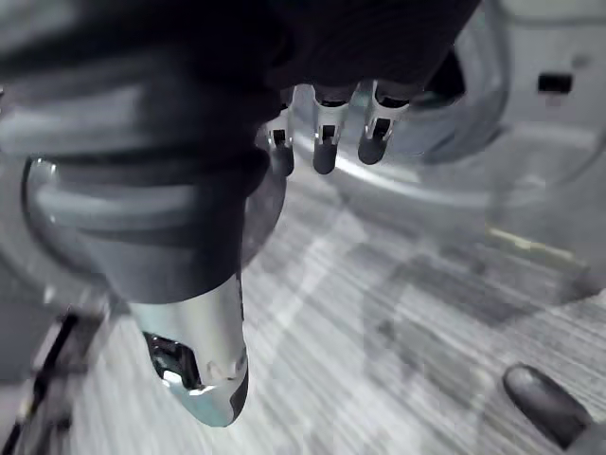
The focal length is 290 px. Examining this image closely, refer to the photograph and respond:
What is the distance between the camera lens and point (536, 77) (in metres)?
0.181

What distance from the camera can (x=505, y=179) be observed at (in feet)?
0.880

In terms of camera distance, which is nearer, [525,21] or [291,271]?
[525,21]

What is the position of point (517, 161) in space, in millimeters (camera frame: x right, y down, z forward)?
(187, -64, 242)

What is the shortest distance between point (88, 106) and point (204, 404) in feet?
0.218

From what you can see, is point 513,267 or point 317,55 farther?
point 513,267

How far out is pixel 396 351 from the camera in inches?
23.31

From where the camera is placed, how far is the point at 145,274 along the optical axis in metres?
0.055

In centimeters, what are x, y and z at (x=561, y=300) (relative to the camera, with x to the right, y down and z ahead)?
(43.2, 10.3, 46.1)

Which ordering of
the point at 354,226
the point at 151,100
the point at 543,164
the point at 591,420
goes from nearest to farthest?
1. the point at 151,100
2. the point at 543,164
3. the point at 591,420
4. the point at 354,226

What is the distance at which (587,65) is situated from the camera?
157mm

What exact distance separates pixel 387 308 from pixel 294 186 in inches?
19.42

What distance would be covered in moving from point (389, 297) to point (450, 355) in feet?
0.510

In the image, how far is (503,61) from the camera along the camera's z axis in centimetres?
18.9

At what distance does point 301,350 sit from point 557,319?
1.675 feet

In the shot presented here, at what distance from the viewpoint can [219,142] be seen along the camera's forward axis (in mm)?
51

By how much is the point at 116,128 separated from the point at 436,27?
0.075 m

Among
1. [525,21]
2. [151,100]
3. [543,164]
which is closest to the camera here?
[151,100]

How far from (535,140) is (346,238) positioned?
1.782ft

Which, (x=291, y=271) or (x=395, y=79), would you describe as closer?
(x=395, y=79)

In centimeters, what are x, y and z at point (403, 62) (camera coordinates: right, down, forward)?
(2.9, -4.6, 7.6)

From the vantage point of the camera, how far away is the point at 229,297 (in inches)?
2.55

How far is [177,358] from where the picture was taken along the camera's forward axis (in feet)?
0.211
